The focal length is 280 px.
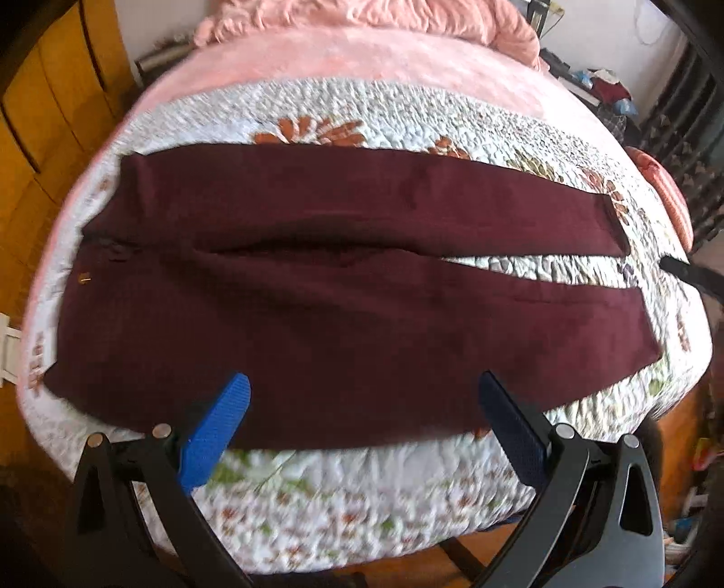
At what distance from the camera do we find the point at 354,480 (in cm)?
19.5

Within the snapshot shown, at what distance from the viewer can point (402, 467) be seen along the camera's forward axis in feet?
0.667

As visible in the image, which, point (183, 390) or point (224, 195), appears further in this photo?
point (224, 195)

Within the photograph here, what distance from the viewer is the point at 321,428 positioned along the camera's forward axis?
206mm

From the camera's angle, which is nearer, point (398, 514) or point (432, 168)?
point (398, 514)

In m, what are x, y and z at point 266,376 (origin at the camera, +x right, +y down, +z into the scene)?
(-0.080, 0.065, 0.213)

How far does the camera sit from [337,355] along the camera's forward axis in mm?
228

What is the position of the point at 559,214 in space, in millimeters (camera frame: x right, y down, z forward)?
(305, -130, 341)

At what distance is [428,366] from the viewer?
23.5cm

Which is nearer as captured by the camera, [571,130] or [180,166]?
[180,166]

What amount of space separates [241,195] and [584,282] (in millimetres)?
460

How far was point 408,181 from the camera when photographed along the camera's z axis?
0.319m

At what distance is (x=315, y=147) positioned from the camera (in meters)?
0.331

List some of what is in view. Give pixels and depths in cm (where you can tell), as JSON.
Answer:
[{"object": "pink blanket", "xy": [362, 59], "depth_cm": 50.8}, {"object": "floral quilt", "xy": [362, 497], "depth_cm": 18.8}, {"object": "yellow wooden wardrobe", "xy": [54, 99]}]

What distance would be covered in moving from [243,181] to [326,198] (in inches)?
4.15

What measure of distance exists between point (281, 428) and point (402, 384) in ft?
0.354

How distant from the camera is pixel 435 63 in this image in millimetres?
555

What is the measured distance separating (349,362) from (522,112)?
2.315 feet
